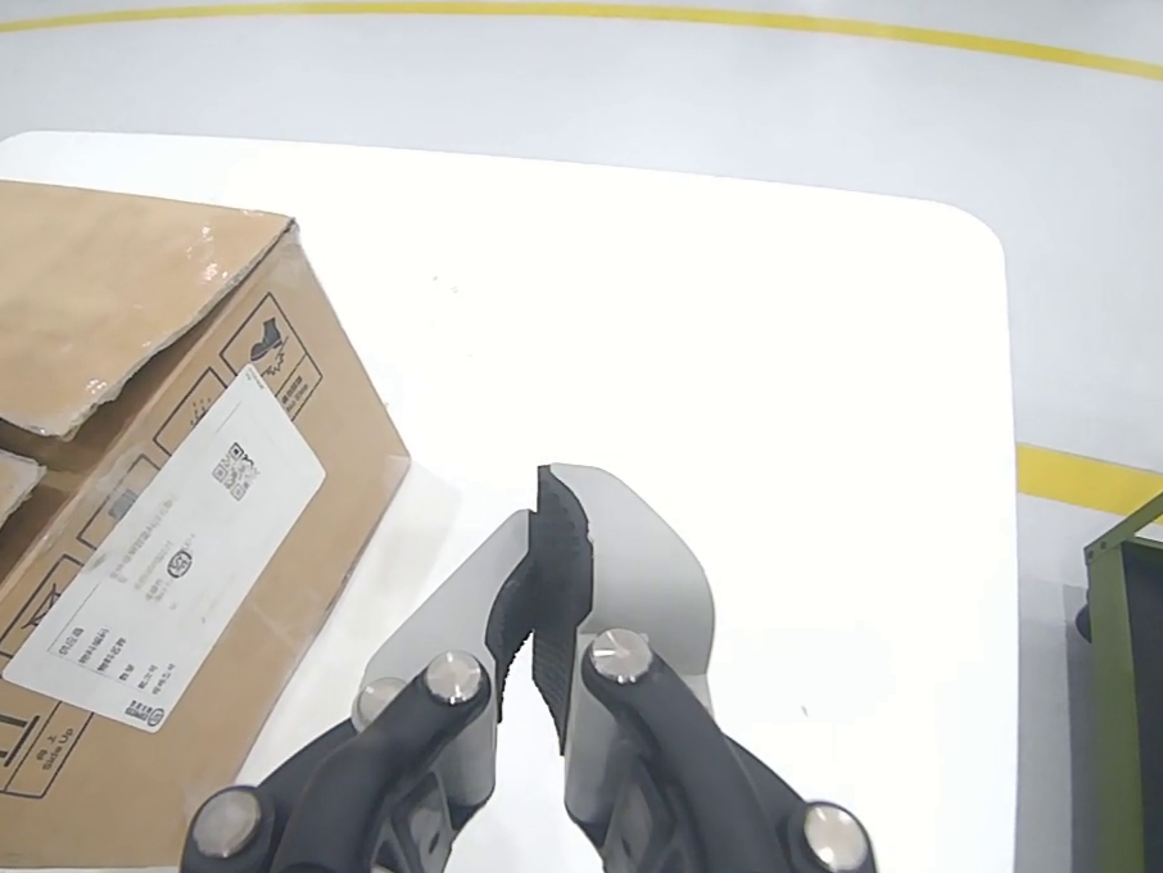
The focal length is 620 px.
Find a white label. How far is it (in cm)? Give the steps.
Position in the image: (154, 555)
Opposite edges: (75, 707), (291, 419)
Span in pixels = √((291 − 75)² + (707 − 419)²) = 360 px
Actual span ≈ 12.4 cm
Depth = focal length × actual span ÷ span in pixels = 620 × 12.4 ÷ 360 = 21.4 cm
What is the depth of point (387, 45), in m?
1.854
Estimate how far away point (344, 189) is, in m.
0.506
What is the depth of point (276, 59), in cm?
188.3
